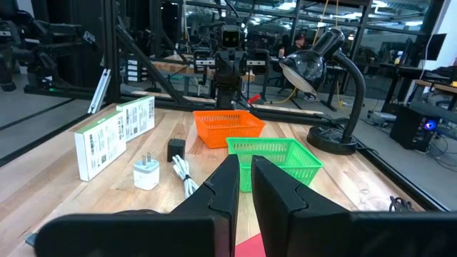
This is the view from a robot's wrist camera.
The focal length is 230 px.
<question>To pick up the white charger block @ (x=146, y=175), how wide is it across? No need to be exact.</question>
<answer>4 cm</answer>
<question>depth from camera for the orange basket @ (x=218, y=129)
No need to be exact.</question>
<answer>52 cm</answer>
<question>depth from camera for the white charger block @ (x=146, y=175)
No need to be exact.</question>
<answer>36 cm</answer>
